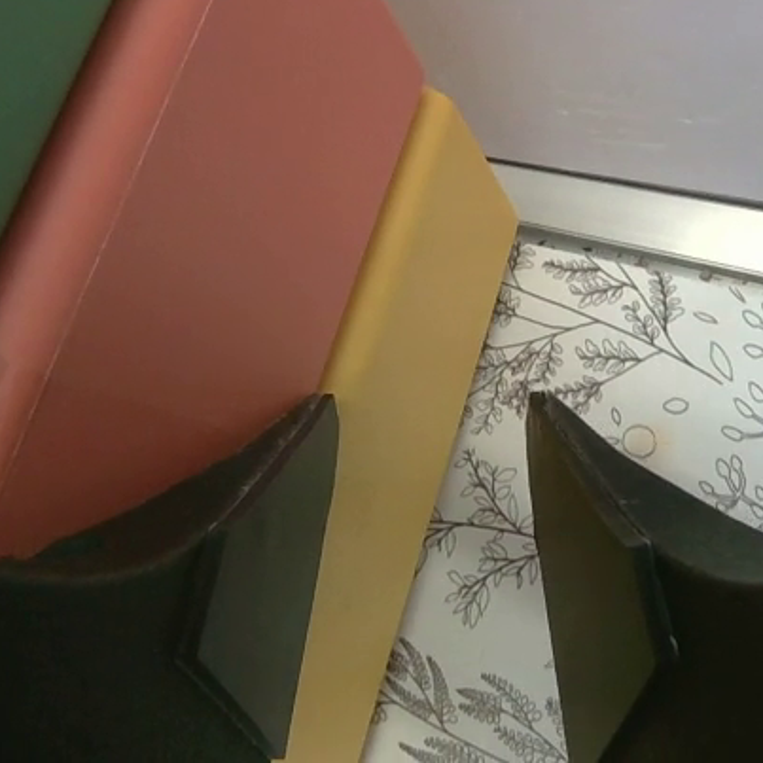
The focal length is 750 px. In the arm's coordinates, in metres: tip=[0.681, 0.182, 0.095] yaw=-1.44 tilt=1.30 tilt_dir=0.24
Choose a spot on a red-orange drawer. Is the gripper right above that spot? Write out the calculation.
Red-orange drawer: pixel (158, 309)
Spot straight below the gripper: (526, 479)
Error right in the picture ≈ -0.020 m
Error up in the picture ≈ 0.003 m
Picture right, in the arm's axes = (cos(yaw), sin(yaw)) = (cos(-1.44), sin(-1.44)) = (0.130, -0.991)
Picture up, in the arm's axes = (-sin(yaw), cos(yaw)) = (0.991, 0.130)
Move = error right × picture right + error up × picture up = -0.020 × (0.130, -0.991) + 0.003 × (0.991, 0.130) = (0.000, 0.020) m
Target = tip + move = (0.681, 0.182) + (0.000, 0.020) = (0.681, 0.202) m
Distance to move = √(0.000² + 0.020²) = 0.02000 m
Lined up (within 0.02 m)? 0.02000 ≥ 0.02, so no
